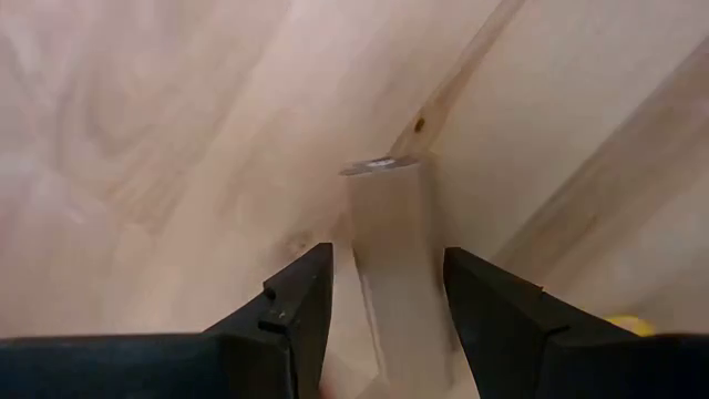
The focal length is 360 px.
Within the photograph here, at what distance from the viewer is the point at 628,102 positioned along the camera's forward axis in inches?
4.17

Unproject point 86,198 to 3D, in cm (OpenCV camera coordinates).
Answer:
(-9.8, -0.2, 12.9)

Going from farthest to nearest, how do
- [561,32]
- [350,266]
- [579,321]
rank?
[350,266] → [561,32] → [579,321]

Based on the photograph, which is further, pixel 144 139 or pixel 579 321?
pixel 144 139

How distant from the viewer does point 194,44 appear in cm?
10.9

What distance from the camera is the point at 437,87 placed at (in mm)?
108

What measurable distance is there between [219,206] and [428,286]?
0.076 m

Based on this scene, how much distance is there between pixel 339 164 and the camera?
118mm

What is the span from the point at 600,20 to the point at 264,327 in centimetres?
11.8

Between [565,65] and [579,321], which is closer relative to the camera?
[579,321]

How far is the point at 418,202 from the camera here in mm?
107

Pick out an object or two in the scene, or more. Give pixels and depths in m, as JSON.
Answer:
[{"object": "tan block", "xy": [388, 237], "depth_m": 0.112}]

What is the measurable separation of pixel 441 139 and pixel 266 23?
2.49 inches

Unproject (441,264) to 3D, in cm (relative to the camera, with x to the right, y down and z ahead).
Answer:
(2.8, 2.0, 12.0)

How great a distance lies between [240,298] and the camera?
138mm

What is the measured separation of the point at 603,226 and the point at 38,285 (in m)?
0.214

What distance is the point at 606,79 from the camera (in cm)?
10.4

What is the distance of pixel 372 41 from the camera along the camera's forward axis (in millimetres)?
105
